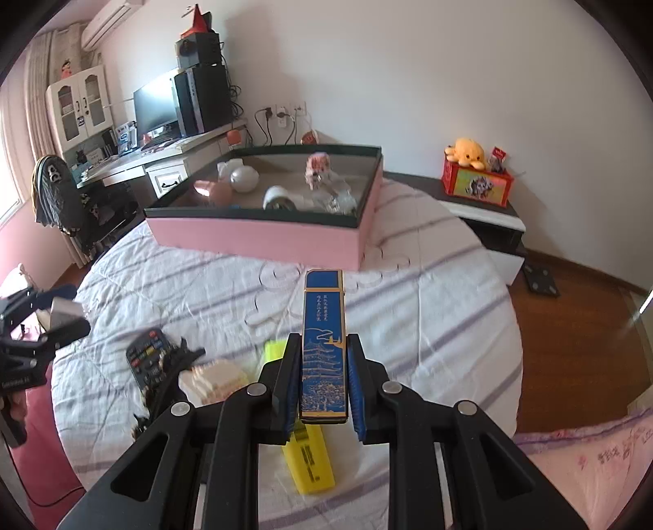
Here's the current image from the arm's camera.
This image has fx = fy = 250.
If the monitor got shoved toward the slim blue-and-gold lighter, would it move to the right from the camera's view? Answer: yes
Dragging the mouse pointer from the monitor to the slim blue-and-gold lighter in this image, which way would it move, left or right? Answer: right
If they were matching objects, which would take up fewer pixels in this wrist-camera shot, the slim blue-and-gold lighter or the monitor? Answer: the monitor
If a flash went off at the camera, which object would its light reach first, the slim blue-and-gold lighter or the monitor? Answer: the slim blue-and-gold lighter
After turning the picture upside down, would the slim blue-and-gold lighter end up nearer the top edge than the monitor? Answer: yes
